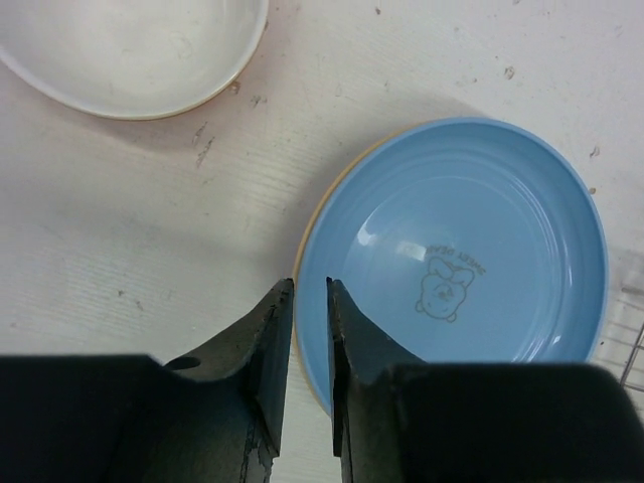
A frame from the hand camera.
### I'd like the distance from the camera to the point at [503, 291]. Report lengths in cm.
24.8 centimetres

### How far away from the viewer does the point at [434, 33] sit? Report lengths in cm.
24.4 centimetres

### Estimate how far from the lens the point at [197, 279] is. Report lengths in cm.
22.7 centimetres

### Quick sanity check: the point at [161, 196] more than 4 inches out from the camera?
yes

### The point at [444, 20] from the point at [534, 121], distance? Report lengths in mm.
92 millimetres

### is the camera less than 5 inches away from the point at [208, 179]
no

